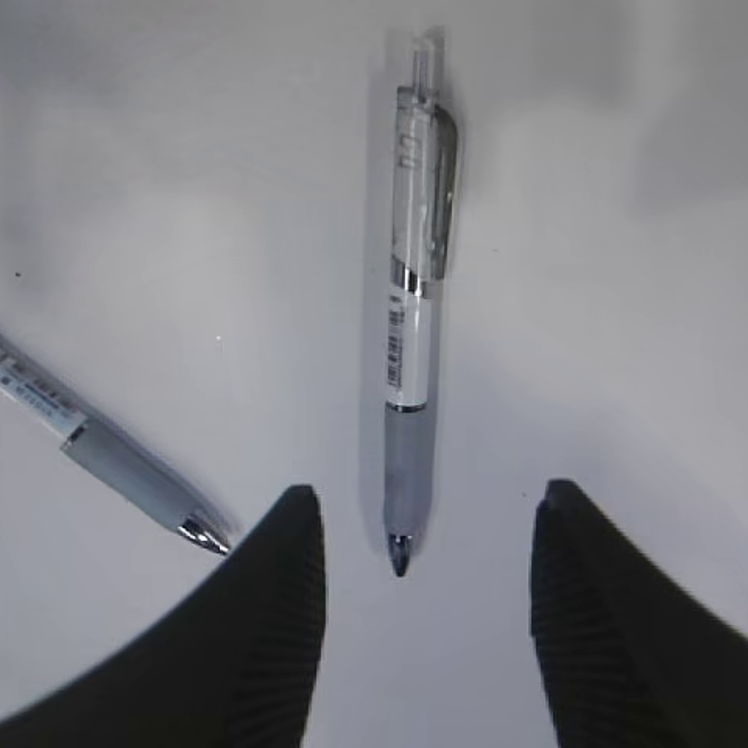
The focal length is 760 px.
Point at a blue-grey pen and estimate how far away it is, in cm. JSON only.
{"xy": [424, 125], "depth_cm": 19.0}
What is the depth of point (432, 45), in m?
0.192
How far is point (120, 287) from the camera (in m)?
0.215
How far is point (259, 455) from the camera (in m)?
0.228
